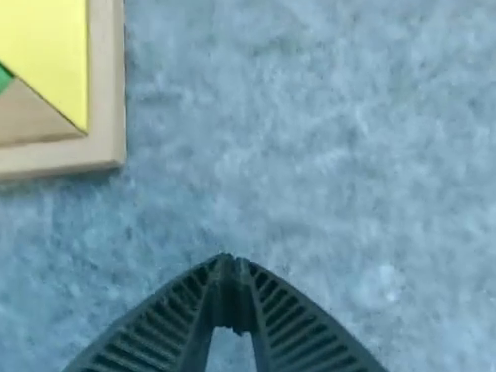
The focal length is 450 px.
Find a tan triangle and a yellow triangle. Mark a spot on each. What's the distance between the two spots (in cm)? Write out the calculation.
Tan triangle: at (18, 118), depth ≈ 15.2 cm
Yellow triangle: at (27, 20), depth ≈ 16.0 cm
Offset in the image plane ≈ 3.6 cm
Depth offset = 16.0 − 15.2 = 0.8 cm
Total distance = √(offset in the image plane² + depth offset²) = √(3.6² + 0.8²) = 3.7 cm
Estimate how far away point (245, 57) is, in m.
0.158
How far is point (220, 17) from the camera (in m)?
0.163
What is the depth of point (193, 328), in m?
0.096
